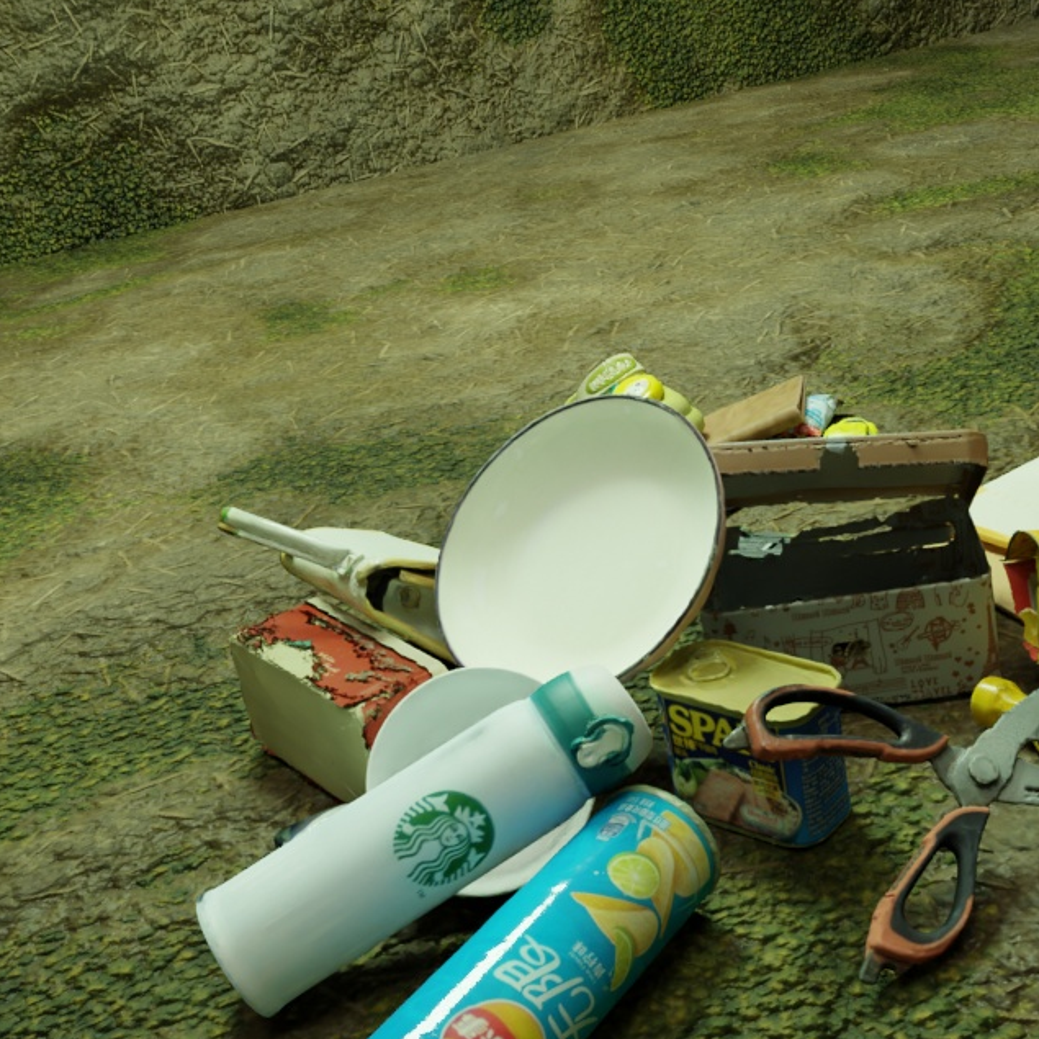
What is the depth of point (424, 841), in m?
0.691
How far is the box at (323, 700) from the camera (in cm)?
88.8
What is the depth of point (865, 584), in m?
0.844
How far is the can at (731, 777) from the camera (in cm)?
79.6
